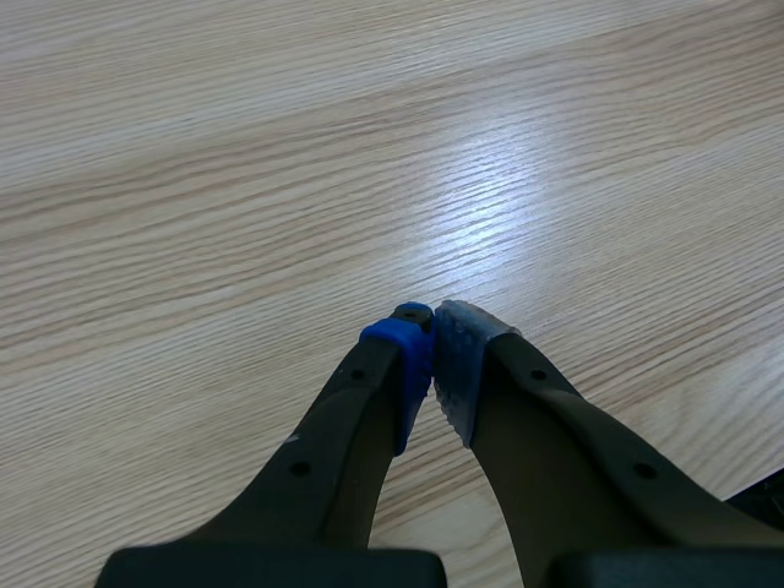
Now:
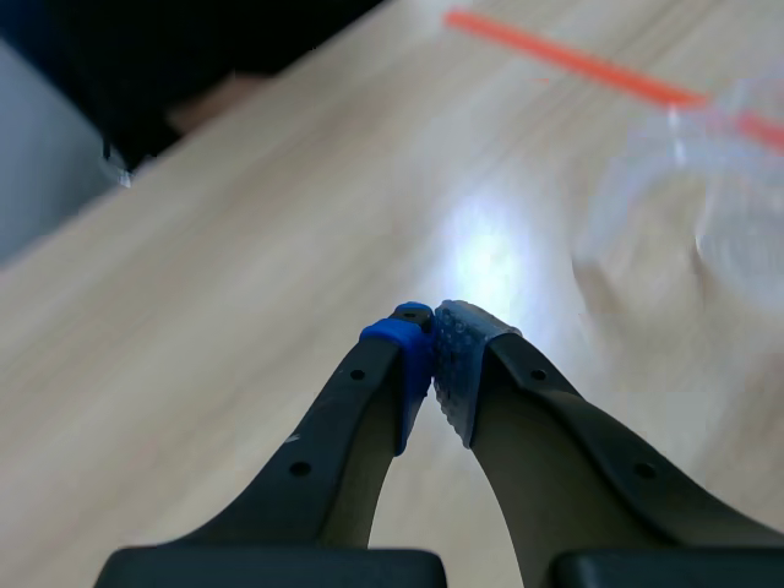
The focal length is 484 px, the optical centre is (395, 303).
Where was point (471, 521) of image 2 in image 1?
[372, 21]
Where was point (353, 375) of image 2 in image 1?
on the gripper
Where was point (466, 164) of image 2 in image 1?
out of view
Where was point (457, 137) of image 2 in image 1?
out of view
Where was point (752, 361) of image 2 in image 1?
[659, 19]
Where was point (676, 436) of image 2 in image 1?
[568, 34]
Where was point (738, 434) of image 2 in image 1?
[617, 49]
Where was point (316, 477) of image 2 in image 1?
on the gripper
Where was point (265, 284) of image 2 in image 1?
out of view
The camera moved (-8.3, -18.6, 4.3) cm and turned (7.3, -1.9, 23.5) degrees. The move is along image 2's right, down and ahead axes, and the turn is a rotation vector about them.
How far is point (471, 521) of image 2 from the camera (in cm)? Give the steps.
In image 1: (372, 21)
Lens distortion: small
With the camera's turn undone = (372, 21) rotated by (-7.3, 1.9, -23.5) degrees = (297, 124)
Parallax in y = 124 - 521 = -397 px
Pixels from centre = 124 - 303 = -179 px
Depth = (focal length * move down - pixels from centre * move ahead) / parallax = (484 * (-18.6) - (-179) * 4.3) / (-397) = (-9002.4 - (-769.7)) / (-397) = -8232.7 / (-397) = 20.7 cm
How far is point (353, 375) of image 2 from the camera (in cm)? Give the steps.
In image 1: it moves with the camera, so can't triangulate
Estimated depth ≈ 9.0 cm
